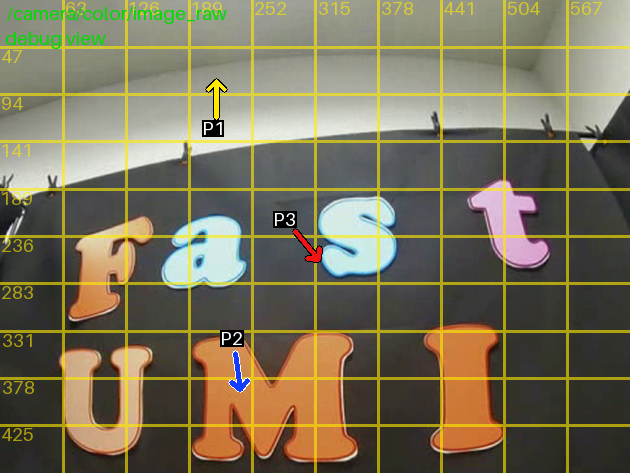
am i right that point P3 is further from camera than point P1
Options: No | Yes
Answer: No
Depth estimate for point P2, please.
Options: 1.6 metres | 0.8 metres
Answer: 0.8 metres
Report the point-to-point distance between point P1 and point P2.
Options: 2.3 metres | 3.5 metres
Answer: 2.3 metres
